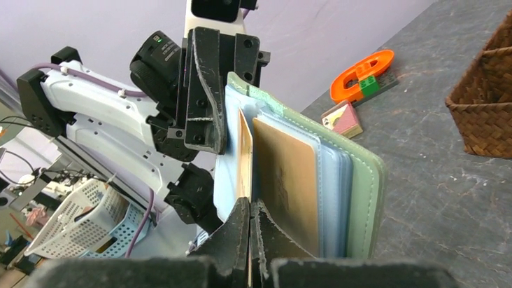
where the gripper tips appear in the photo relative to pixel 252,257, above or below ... Above
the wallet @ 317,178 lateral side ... Right
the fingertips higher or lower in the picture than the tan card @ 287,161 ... Lower
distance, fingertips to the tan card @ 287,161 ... 3.4 centimetres
